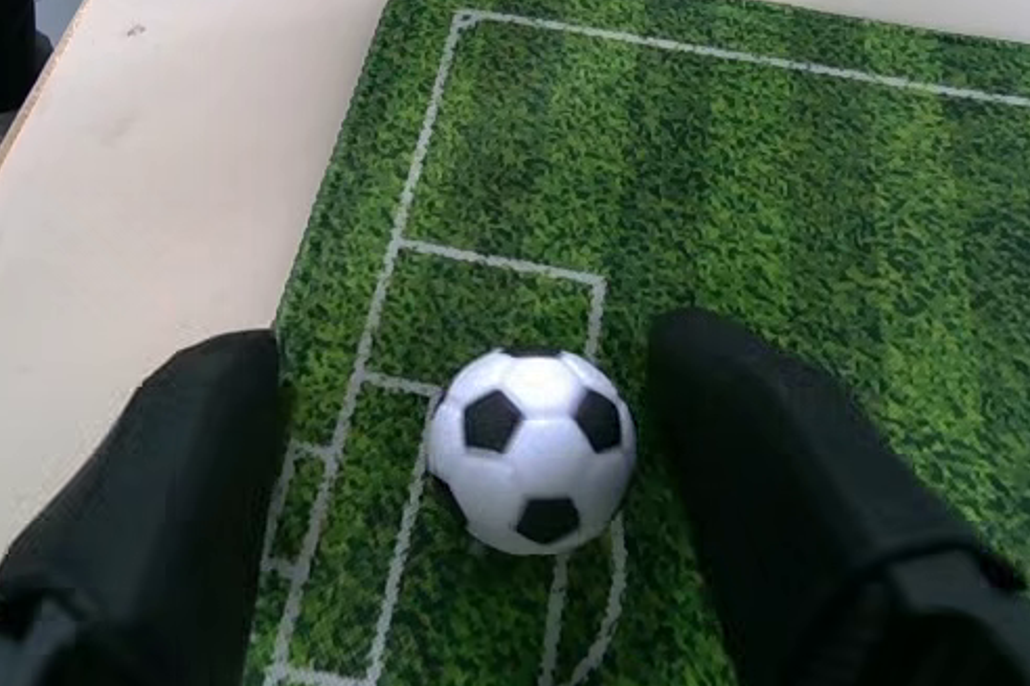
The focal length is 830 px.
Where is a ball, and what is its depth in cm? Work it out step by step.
Position in the image: (528, 446)
Endpoints: (423, 452), (635, 452)
Span in pixels = 635 - 423 = 212 px
Actual span ~ 2.3 cm
Depth = focal length * actual span / span in pixels = 830 * 2.3 / 212 = 9.0 cm
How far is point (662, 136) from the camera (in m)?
0.125
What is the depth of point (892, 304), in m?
0.112
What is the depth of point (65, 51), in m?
0.132
